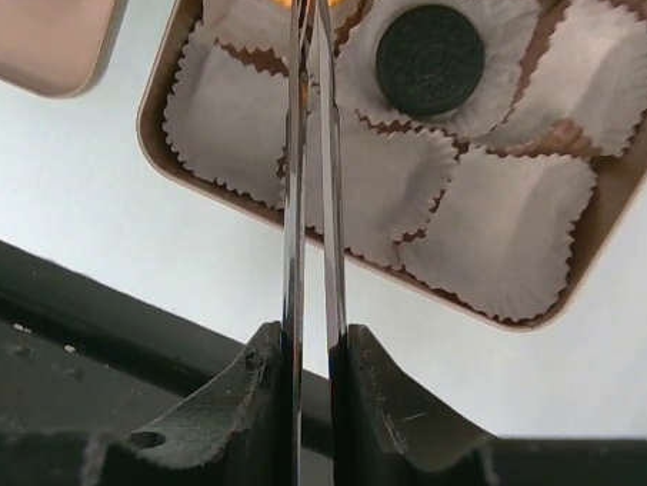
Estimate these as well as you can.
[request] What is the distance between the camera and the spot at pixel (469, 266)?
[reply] Roughly 25.2 cm from the viewpoint.
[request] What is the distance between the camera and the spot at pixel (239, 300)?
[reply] Roughly 28.8 cm from the viewpoint.
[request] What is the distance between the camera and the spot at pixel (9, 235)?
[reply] Roughly 28.8 cm from the viewpoint.
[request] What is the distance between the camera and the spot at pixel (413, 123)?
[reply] Roughly 24.1 cm from the viewpoint.
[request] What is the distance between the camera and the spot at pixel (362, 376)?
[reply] Roughly 10.4 cm from the viewpoint.
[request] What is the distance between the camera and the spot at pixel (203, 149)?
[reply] Roughly 24.7 cm from the viewpoint.
